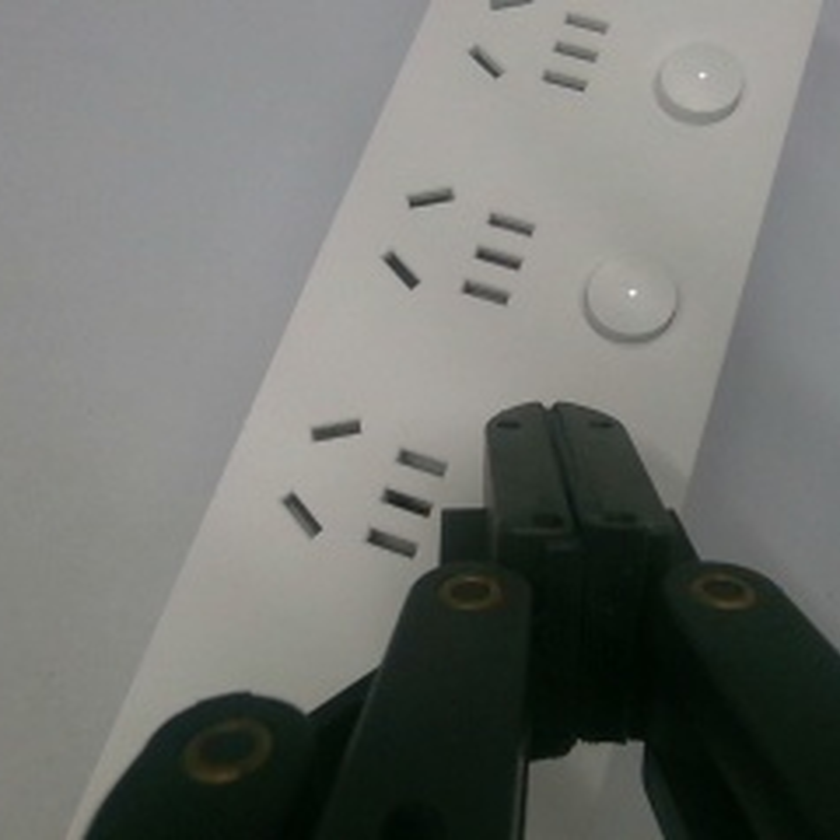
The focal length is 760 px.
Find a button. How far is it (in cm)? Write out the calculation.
Location: (698, 78)
Endpoints: (662, 66), (737, 103)
Apparent size = sqrt((737 - 662)^2 + (103 - 66)^2) = 84 px
True size ≈ 1.4 cm
Distance from the camera = focal length * true size / apparent size = 760 * 1.4 / 84 = 12.7 cm
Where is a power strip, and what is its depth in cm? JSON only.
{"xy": [530, 271], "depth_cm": 12.2}
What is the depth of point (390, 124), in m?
0.131
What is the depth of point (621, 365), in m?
0.117
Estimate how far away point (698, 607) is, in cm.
6.7
